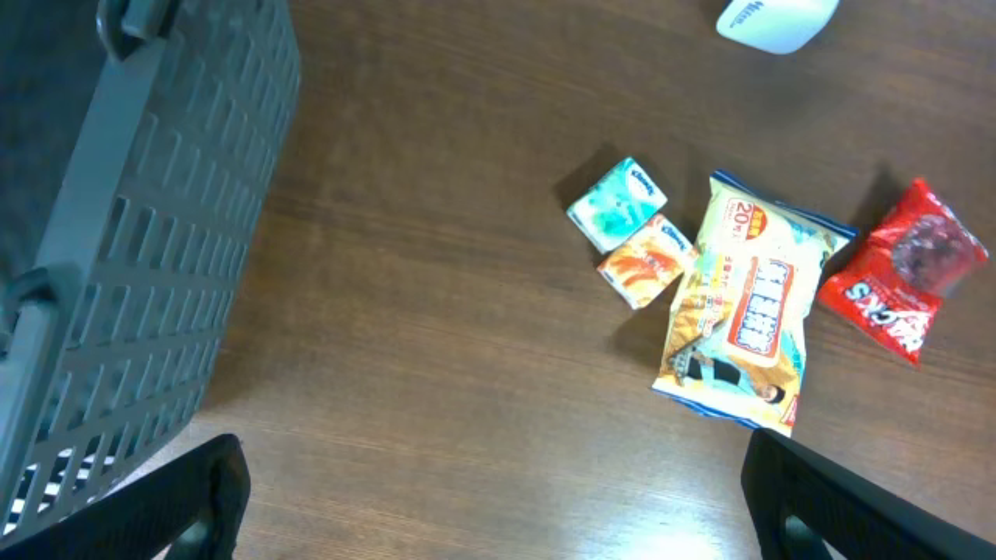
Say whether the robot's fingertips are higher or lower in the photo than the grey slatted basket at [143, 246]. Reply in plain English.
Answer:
The robot's fingertips are lower in the photo.
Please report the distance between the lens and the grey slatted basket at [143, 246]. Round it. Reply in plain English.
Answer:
The camera sees the grey slatted basket at [143, 246] at a depth of 23 cm.
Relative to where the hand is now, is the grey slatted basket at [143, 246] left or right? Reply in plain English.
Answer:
The grey slatted basket at [143, 246] lies to the gripper's left.
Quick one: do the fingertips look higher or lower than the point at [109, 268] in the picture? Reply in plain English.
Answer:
In the picture, the fingertips appear lower than the point at [109, 268].
